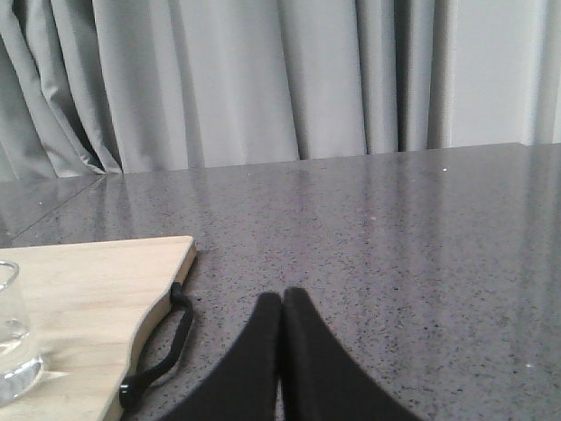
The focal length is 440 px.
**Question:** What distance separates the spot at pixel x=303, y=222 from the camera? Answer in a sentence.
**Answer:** Seen from the camera, the spot at pixel x=303, y=222 lies at a depth of 465 mm.

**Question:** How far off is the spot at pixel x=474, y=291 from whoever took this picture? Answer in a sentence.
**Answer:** The range from the camera to the spot at pixel x=474, y=291 is 316 mm.

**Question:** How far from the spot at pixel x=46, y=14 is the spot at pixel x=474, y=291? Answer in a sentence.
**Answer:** The 3D distance between the spot at pixel x=474, y=291 and the spot at pixel x=46, y=14 comes to 662 mm.

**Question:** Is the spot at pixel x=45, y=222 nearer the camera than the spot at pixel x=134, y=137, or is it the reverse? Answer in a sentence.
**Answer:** Comparing how far the spot at pixel x=45, y=222 and the spot at pixel x=134, y=137 are from the camera, the nearer is the spot at pixel x=45, y=222.

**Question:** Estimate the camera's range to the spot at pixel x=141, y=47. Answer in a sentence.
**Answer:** The spot at pixel x=141, y=47 has a depth from the camera of 680 mm.

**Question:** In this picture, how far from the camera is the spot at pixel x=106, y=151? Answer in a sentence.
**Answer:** In this image, the depth of the spot at pixel x=106, y=151 is roughly 716 mm.

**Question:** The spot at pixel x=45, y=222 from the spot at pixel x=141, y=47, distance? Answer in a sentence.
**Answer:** The vector from the spot at pixel x=45, y=222 to the spot at pixel x=141, y=47 has a length of 308 mm.

